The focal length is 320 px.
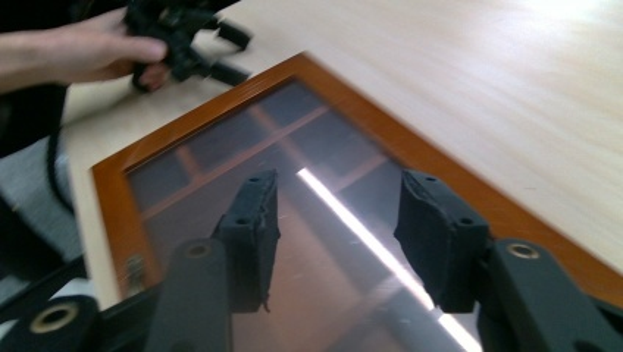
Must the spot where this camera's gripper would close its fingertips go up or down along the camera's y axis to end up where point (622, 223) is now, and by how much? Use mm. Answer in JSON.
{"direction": "down", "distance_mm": 24}

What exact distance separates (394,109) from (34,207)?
5.306 feet

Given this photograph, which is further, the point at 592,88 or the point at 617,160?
the point at 592,88

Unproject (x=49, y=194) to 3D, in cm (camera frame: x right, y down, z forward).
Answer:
(-112.2, 8.1, 135.9)

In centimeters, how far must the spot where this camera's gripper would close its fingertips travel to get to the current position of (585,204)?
20.4

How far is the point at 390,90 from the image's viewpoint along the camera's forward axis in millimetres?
316

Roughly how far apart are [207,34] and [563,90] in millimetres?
431

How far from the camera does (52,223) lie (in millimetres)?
1251

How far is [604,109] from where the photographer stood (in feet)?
0.84

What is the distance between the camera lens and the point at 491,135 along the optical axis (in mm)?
261

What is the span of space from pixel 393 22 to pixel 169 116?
0.942 ft

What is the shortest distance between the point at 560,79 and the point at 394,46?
16.1 cm

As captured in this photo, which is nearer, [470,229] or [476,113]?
[470,229]

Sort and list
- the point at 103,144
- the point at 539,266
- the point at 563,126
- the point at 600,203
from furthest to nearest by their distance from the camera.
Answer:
the point at 103,144
the point at 563,126
the point at 600,203
the point at 539,266

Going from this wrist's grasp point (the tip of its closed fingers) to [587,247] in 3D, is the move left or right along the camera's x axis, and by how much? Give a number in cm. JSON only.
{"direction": "right", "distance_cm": 16.4}

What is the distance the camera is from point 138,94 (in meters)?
0.40

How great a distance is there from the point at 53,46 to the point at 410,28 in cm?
37.2

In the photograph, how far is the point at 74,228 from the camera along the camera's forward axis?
1.22m

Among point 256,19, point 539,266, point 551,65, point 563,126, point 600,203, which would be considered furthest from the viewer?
point 256,19

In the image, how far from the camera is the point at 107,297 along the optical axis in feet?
0.79

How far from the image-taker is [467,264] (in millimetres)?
73

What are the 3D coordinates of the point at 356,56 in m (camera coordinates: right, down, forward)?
(0.051, -0.135, 0.359)

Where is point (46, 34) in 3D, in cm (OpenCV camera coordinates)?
(-25.2, -13.5, 30.2)

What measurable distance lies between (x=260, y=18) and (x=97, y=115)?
0.25 metres

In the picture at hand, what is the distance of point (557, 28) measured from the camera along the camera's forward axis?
326mm

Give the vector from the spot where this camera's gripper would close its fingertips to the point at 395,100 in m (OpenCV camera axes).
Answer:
(0.073, -0.079, 0.193)

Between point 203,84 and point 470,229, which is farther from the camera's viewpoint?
point 203,84
